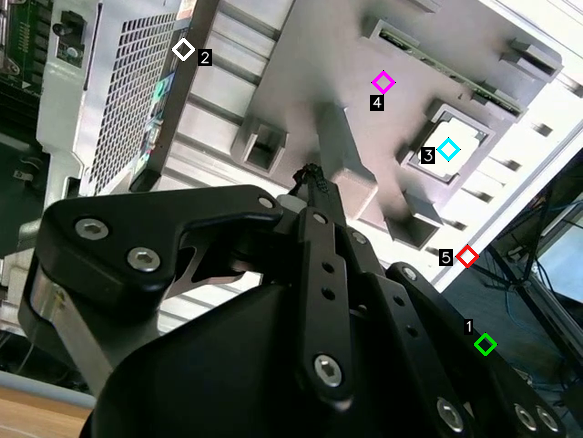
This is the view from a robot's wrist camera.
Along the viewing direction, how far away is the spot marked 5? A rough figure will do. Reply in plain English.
The camera is 41 centimeters from the spot marked 5.

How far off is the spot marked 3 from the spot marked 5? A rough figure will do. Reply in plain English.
Best guess: 15 centimeters.

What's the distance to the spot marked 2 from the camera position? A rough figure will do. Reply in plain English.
28 centimeters, roughly.

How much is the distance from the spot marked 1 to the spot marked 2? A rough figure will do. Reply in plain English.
About 28 centimeters, straight-line.

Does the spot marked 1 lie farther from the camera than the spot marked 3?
No.

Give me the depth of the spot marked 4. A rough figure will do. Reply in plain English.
About 31 centimeters.

